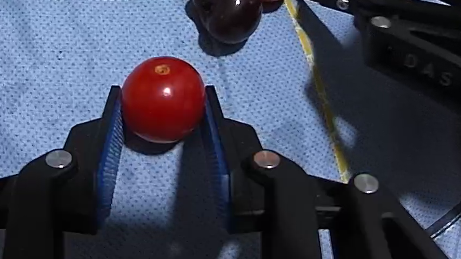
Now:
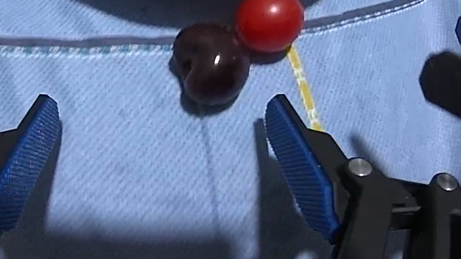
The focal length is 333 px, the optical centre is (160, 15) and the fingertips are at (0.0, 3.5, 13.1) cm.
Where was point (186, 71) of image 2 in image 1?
[206, 13]
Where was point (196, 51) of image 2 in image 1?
out of view
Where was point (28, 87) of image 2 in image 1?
[47, 30]
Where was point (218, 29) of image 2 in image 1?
out of view
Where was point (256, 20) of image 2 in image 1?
out of view
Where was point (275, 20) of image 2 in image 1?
out of view
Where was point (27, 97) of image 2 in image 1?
[47, 40]
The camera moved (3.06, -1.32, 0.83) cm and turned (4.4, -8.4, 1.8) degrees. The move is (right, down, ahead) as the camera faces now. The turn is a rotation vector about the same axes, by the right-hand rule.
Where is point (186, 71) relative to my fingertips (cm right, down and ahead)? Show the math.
In image 1: (206, 13)
Lens distortion: small
Without the rotation = (206, 13) rotated by (-4.4, 8.4, -1.8) degrees = (258, 37)
Disparity in x = 258 − 186 = 72 px
Pixels from centre = 258 − 160 = 98 px
Depth = (focal length × move right − pixels from centre × move ahead) / disparity = (333 × 3.06 − 98 × 0.83) / 72 = (1018.98 − 81.34) / 72 = 937.64 / 72 = 13.0 cm
Right of the camera = (x − centre x) × depth / focal length = (186 − 160) × 13.0 / 333 = 1.0 cm
Down from the camera = (y − centre y) × depth / focal length = (71 − 15) × 13.0 / 333 = 2.2 cm
From the fingertips = (right, down, depth) − fingertips = (1.0, 2.2, 13.0) − (0.0, 3.5, 13.1) = (1.0, -1.3, -0.1) cm
If I closed now, would that point be between the fingertips? maybe
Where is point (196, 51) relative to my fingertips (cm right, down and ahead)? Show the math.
In image 1: out of view, so can't triangulate
Depth ≈ 12.4 cm
Right of the camera = (x − centre x) × depth / focal length = (196 − 160) × 12.4 / 333 = 1.3 cm
Down from the camera = (y − centre y) × depth / focal length = (51 − 15) × 12.4 / 333 = 1.3 cm
From the fingertips = (right, down, depth) − fingertips = (1.3, 1.3, 12.4) − (0.0, 3.5, 13.1) = (1.3, -2.2, -0.7) cm
If I closed now, would that point be between the fingertips? no
